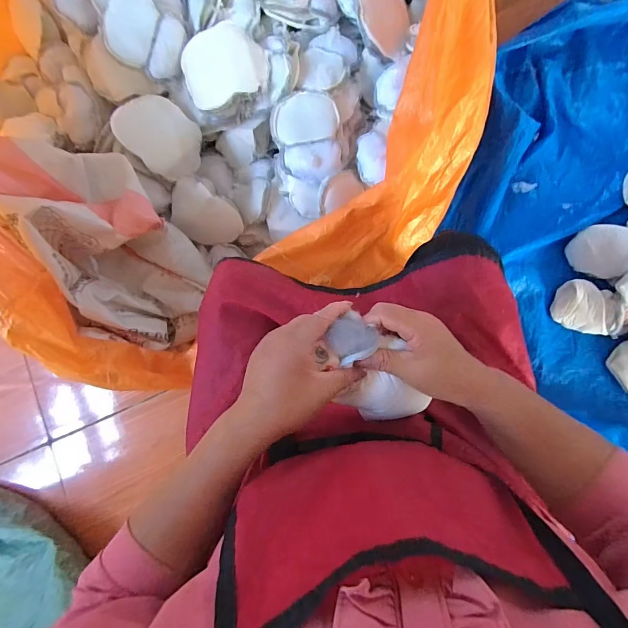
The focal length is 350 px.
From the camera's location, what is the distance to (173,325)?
76.3cm

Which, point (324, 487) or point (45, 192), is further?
point (45, 192)

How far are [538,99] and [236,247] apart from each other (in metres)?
0.842

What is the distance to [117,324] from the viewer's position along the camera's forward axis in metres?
0.678

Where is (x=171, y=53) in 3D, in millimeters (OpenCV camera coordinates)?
(-293, -538, 720)

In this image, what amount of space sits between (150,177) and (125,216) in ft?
0.513

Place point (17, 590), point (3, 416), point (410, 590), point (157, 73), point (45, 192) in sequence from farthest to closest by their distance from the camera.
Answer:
point (3, 416) > point (17, 590) > point (157, 73) > point (45, 192) > point (410, 590)

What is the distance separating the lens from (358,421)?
41.6cm

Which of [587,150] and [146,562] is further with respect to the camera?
[587,150]

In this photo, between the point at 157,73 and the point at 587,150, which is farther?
the point at 587,150

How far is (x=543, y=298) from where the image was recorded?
0.845 m

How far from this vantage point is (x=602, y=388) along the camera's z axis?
0.821 m

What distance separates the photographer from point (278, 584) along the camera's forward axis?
0.202 metres

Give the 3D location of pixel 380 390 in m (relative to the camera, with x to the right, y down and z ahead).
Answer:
(0.068, 0.078, 0.354)

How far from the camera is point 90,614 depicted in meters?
0.252

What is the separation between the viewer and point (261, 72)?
2.298ft

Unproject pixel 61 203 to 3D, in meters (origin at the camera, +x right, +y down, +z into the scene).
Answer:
(-0.419, -0.183, 0.580)

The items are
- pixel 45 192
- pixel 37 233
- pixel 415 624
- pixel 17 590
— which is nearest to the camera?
pixel 415 624

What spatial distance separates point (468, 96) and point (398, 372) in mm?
582

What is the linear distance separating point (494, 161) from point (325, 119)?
46.0 cm

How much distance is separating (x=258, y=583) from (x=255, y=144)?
31.12 inches

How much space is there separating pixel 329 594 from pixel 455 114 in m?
0.747

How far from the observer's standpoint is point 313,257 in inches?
26.22
